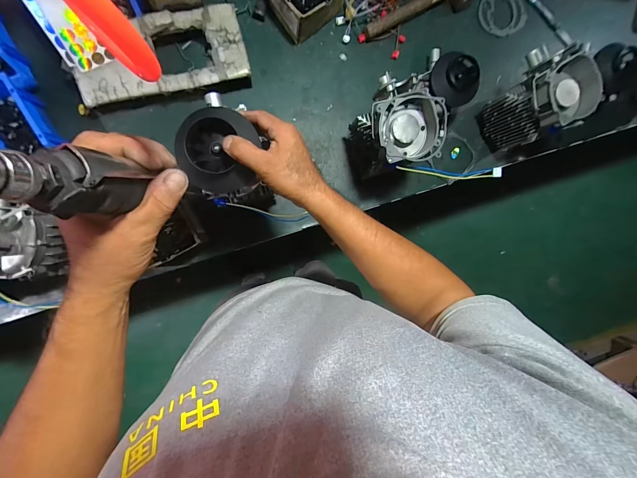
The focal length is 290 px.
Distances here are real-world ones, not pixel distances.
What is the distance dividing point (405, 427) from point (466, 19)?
3.055 feet

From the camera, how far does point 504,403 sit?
17.8 centimetres

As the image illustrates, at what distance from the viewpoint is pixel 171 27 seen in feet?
1.99

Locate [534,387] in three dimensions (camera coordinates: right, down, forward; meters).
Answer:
(0.141, 0.097, 0.188)

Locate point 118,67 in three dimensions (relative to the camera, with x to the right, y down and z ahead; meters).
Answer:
(-0.391, -0.335, 0.582)

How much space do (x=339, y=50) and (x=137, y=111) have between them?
48.0cm

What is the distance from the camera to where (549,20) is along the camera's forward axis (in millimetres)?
781

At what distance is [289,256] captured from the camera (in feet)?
4.74

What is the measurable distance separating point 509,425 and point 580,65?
0.76 m

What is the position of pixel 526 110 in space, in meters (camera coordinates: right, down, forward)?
(0.441, -0.271, 0.629)

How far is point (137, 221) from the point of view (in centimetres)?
22.7

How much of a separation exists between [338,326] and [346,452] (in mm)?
110

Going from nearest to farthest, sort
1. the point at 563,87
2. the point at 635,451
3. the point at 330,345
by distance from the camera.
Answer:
the point at 635,451 → the point at 330,345 → the point at 563,87

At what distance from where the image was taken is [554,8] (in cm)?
77.6

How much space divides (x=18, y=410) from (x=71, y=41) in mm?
635

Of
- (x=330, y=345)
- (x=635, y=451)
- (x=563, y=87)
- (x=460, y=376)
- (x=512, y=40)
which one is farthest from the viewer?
(x=512, y=40)

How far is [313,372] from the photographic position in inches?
8.13

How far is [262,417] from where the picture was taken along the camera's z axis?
19.2 centimetres

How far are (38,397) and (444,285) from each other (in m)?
0.42

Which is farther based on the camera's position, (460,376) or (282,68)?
(282,68)

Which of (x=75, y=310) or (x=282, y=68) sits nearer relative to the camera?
(x=75, y=310)

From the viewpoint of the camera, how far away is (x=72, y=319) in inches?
9.43

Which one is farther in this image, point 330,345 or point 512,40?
point 512,40
